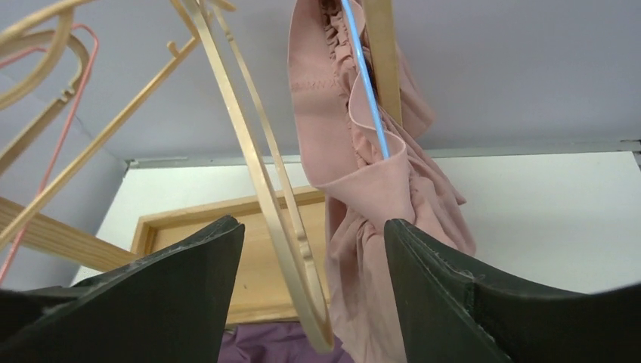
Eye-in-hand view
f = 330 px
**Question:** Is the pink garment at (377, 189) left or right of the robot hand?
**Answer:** right

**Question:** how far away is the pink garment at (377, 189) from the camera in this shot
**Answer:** approximately 17.4 centimeters

